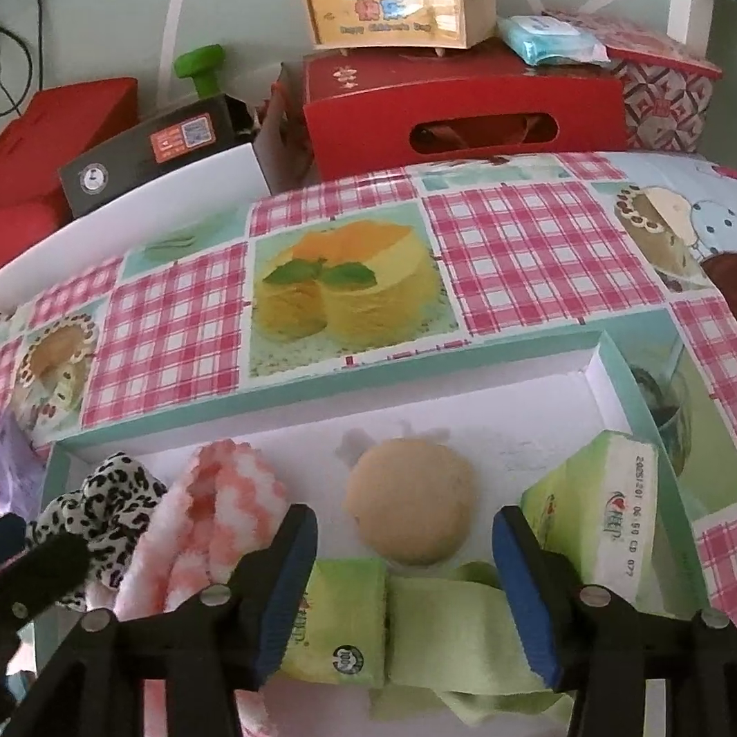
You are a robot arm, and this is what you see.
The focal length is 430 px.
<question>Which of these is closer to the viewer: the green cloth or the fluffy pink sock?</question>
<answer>the green cloth</answer>
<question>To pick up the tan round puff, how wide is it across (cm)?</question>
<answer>around 5.3 cm</answer>
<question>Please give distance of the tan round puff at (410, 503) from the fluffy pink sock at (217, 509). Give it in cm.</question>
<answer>around 7.5 cm</answer>
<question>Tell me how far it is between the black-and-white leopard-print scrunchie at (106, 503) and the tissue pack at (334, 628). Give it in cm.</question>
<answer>around 10.6 cm</answer>
